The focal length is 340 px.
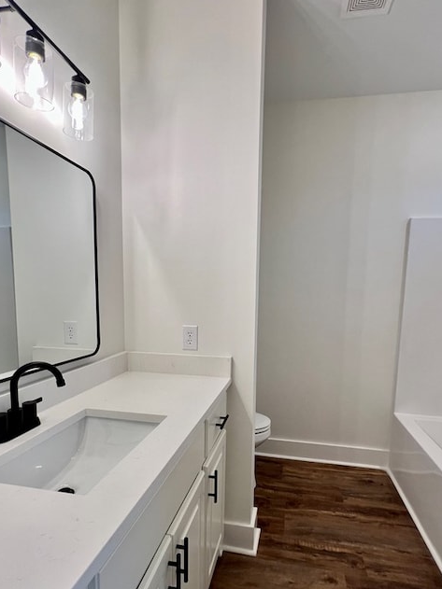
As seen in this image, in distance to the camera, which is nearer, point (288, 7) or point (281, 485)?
point (288, 7)

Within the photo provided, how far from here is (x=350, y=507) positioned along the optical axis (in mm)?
1963

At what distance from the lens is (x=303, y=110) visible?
8.40 ft

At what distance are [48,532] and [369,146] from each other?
8.92ft

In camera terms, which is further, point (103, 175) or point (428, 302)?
point (428, 302)

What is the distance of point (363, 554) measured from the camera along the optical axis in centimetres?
158

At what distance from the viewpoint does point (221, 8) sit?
1637 mm

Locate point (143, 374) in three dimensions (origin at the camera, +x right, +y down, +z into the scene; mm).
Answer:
(-373, 398, 1642)

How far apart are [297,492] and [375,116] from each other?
260cm

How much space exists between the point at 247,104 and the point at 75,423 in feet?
4.84

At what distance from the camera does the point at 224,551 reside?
63.6 inches

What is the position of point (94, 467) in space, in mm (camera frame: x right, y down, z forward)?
(-404, 559, 1060)

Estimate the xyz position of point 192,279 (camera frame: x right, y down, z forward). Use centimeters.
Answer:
(-14, -6, 167)

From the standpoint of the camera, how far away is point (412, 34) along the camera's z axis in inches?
74.8

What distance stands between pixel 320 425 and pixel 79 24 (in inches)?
104

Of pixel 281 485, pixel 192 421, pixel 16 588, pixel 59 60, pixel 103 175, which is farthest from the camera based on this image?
pixel 281 485

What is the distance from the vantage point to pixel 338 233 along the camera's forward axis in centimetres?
250

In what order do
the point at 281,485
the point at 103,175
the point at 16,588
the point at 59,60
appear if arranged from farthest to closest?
the point at 281,485, the point at 103,175, the point at 59,60, the point at 16,588

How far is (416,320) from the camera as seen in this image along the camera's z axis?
2.30 meters

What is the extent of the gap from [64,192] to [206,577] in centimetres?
160

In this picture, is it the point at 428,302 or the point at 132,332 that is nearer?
the point at 132,332

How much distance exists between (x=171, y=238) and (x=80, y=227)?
405 mm

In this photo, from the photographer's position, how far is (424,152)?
2.37 m
